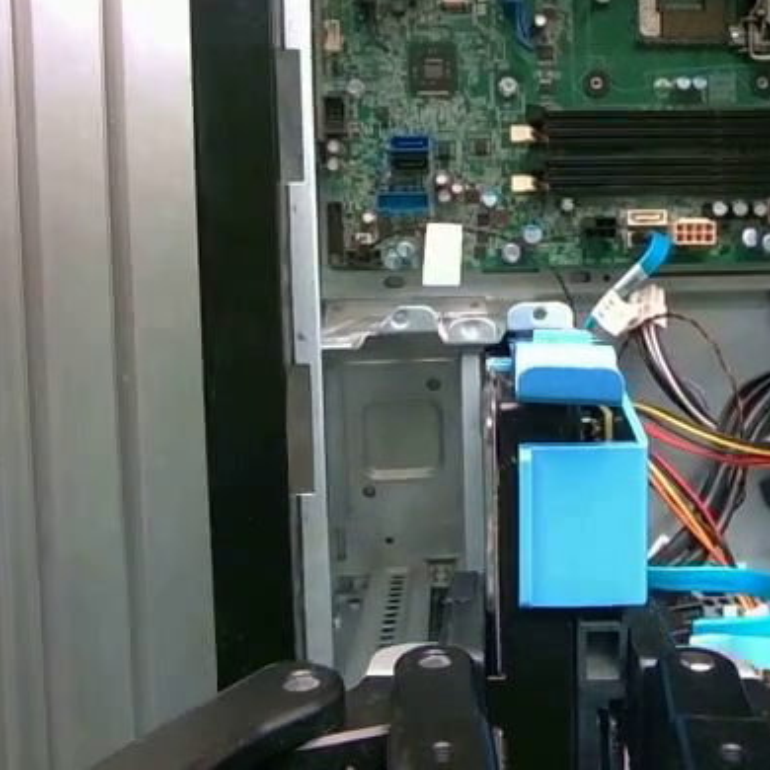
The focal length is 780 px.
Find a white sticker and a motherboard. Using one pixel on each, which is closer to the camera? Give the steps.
White sticker: at (443, 247), depth ≈ 28.4 cm
Motherboard: at (595, 28), depth ≈ 34.4 cm
Compare the depths: 28.4 < 34.4
Closer to the camera: white sticker
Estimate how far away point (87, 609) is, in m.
0.358
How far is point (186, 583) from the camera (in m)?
0.361
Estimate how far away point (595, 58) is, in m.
0.345
